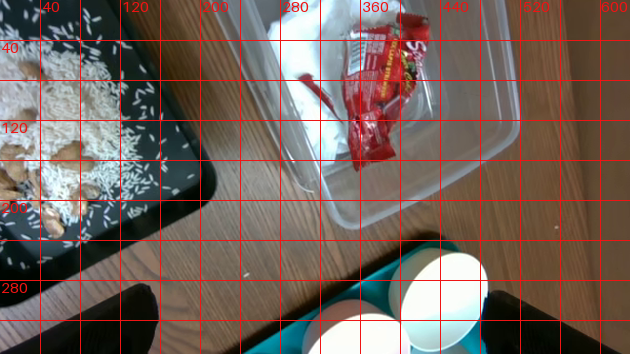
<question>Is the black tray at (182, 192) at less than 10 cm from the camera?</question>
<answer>No</answer>
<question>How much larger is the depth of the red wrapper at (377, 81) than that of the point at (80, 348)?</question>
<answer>About 23.2 cm</answer>
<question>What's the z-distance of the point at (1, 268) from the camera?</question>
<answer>About 26.8 cm</answer>
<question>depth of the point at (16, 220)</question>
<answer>About 26.5 cm</answer>
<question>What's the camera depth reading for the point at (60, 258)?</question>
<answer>About 28.0 cm</answer>
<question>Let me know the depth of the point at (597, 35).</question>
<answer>About 39.4 cm</answer>
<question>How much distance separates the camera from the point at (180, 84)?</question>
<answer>About 28.6 cm</answer>
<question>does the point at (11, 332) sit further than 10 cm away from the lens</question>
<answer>Yes</answer>
